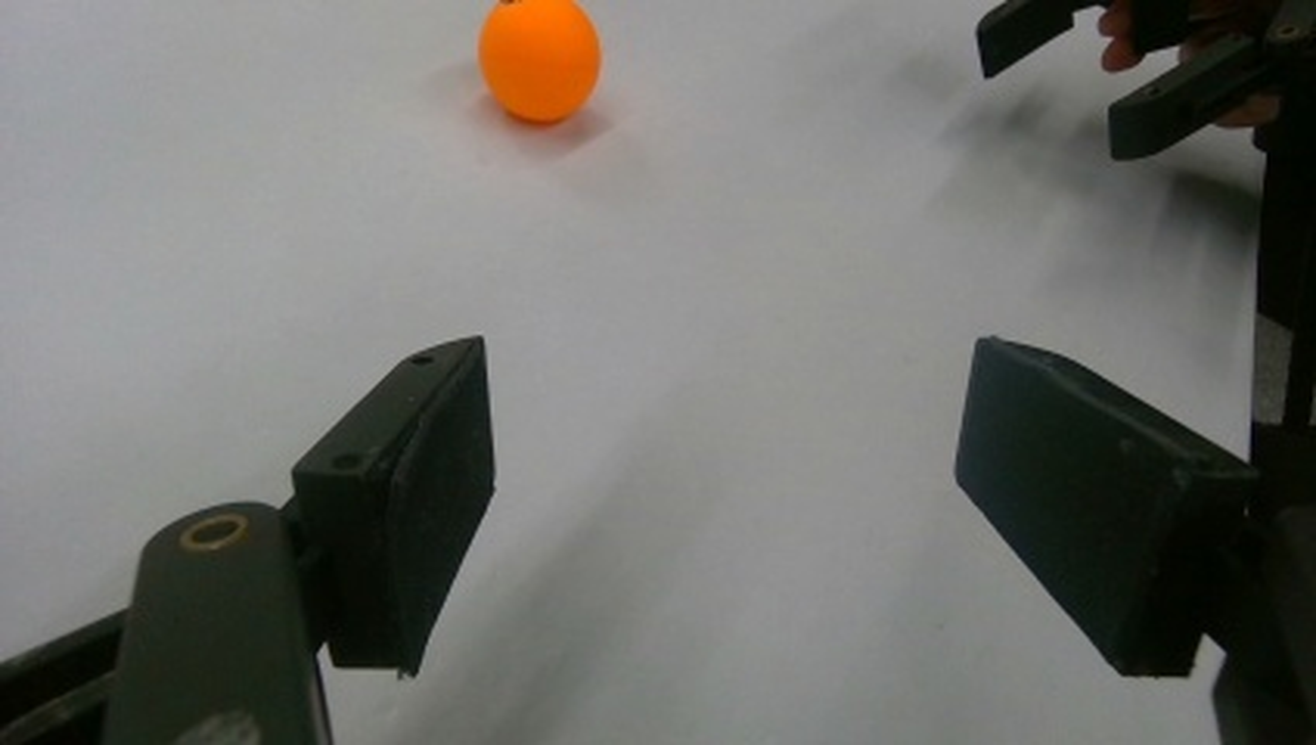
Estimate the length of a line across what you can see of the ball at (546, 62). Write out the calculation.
True size ~ 3.9 cm
Opposite edges: (479, 62), (600, 62)
Size in pixels = 600 - 479 = 121 px
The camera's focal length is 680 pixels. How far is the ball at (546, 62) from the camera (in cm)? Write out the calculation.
Depth = focal length * true size / size in pixels = 680 * 3.9 / 121 = 21.9 cm
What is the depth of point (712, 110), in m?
0.263
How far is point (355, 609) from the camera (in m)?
0.068
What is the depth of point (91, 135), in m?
0.191
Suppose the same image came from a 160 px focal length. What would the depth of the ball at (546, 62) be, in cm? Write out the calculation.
Depth = focal length * true size / size in pixels = 160 * 3.9 / 121 = 5.2 cm
